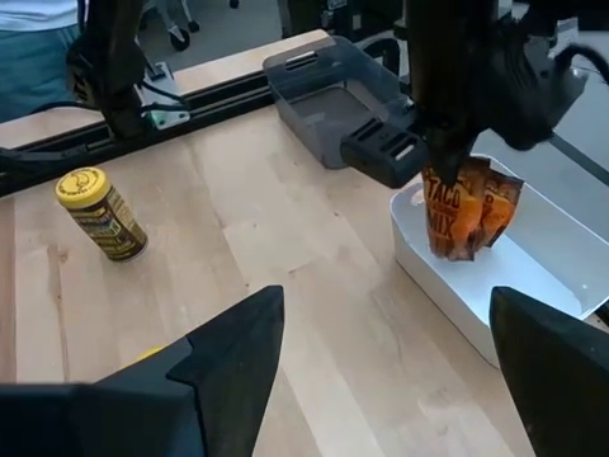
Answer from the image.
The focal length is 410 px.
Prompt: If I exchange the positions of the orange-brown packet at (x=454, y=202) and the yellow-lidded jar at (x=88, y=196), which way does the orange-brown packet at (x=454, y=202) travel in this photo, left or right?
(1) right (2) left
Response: (2)

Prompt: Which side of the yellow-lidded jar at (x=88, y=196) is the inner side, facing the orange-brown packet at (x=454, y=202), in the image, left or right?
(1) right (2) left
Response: (1)

